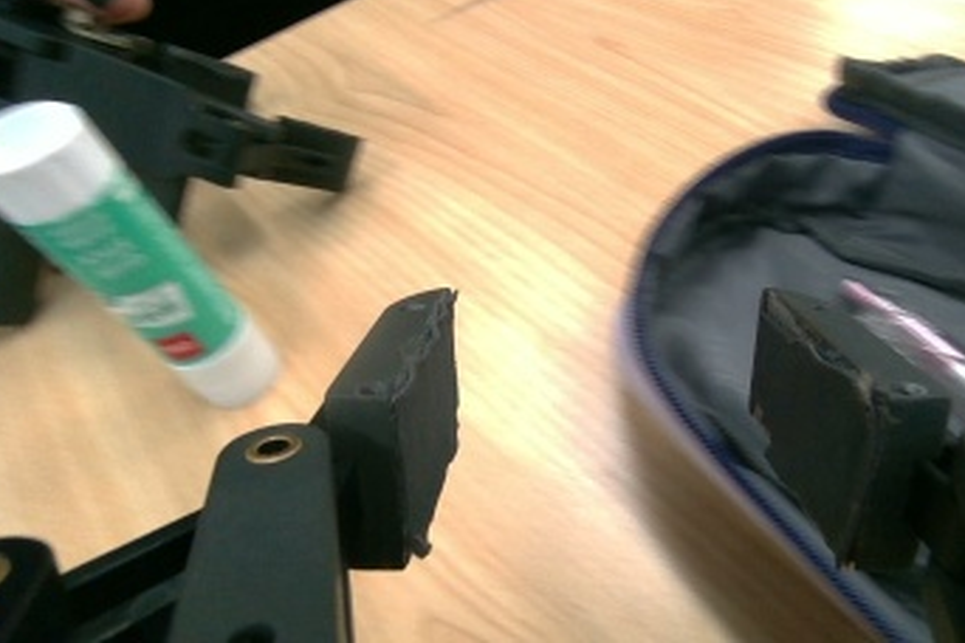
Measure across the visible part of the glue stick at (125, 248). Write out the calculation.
True span ≈ 2.5 cm
Edge pixels: (87, 287), (163, 211)
Span in pixels = √((163 - 87)² + (287 - 211)²) = 107 px
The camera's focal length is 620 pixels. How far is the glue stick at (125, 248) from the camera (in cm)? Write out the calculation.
Distance = focal length × true span / span in pixels = 620 × 2.5 / 107 = 14.5 cm
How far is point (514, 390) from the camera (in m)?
0.186
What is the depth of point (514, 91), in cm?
29.0
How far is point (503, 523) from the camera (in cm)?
16.1
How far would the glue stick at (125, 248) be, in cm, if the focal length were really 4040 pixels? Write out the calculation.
Distance = focal length × true span / span in pixels = 4040 × 2.5 / 107 = 94.4 cm
